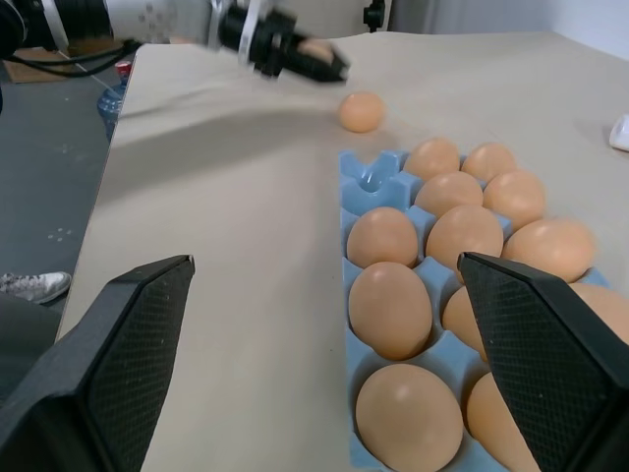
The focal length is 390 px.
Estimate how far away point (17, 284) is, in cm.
110.7
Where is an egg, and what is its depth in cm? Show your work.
Pixel: (409, 418)
Endpoints: (356, 417), (461, 417)
Size in the image = 461 - 356 = 105 px
Actual size: about 4.3 cm
Distance = focal length * actual size / size in the image = 390 * 4.3 / 105 = 16.0 cm
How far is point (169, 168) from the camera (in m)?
0.362
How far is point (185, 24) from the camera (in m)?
0.376
